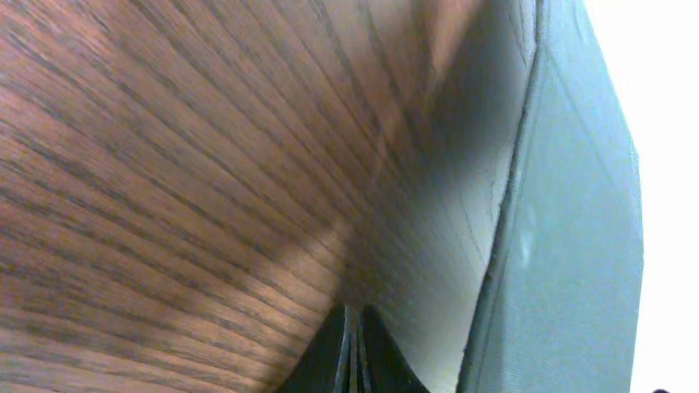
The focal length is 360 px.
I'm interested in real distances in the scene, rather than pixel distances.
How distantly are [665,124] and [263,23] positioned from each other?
11.68 inches

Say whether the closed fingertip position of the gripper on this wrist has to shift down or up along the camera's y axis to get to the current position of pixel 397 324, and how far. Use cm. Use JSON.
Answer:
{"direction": "down", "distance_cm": 3.1}

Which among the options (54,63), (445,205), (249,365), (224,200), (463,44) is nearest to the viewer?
(54,63)

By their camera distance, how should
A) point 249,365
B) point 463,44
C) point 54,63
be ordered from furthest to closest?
1. point 463,44
2. point 249,365
3. point 54,63

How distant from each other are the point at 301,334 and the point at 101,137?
9.3cm

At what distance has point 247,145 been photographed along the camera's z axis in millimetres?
93

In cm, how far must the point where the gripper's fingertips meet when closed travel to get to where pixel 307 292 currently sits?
3.4

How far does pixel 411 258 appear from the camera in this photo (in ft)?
0.55

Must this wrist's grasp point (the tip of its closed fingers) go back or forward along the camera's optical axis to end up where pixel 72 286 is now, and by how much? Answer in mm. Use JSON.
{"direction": "back", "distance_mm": 21}

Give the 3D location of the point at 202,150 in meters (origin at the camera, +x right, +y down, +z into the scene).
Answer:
(-0.036, -0.011, 0.085)

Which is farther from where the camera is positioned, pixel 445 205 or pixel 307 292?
pixel 445 205

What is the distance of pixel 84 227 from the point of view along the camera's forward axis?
2.87 inches

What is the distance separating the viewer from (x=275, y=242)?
109 millimetres

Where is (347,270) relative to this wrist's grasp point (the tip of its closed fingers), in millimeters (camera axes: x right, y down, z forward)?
(-1, -5, 42)

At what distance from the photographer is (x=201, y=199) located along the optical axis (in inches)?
3.48

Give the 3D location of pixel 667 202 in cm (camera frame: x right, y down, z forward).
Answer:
(28.3, 0.5, 31.4)

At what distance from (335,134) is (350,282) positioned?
0.06 metres

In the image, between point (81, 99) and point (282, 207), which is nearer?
point (81, 99)

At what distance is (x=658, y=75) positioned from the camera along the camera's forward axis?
0.735ft

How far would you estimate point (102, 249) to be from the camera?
0.08m

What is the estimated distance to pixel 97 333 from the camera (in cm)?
8.1

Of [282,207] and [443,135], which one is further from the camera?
[443,135]

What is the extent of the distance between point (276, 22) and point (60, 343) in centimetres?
8.8

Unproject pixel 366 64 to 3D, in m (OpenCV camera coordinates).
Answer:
(0.005, -0.042, 0.112)

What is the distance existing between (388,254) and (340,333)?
80mm

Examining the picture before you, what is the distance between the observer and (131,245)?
80 millimetres

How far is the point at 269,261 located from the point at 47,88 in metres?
0.07
